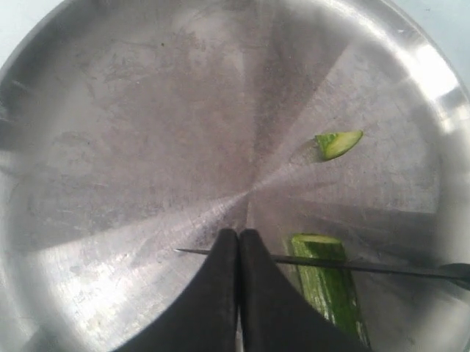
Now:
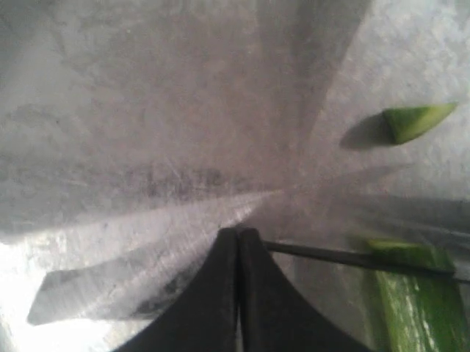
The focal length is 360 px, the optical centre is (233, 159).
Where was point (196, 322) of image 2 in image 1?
on the gripper
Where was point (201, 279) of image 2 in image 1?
on the gripper
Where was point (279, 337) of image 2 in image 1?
on the gripper
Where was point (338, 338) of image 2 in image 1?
on the gripper
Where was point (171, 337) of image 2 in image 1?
on the gripper
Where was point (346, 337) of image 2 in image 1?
on the gripper
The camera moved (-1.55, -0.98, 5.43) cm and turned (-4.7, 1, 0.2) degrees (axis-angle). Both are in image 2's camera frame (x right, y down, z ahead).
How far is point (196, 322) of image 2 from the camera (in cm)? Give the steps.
In image 1: it moves with the camera, so can't triangulate
Depth by eye ≈ 6.8 cm
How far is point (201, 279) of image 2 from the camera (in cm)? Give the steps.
In image 1: it moves with the camera, so can't triangulate
Depth by eye ≈ 8.6 cm
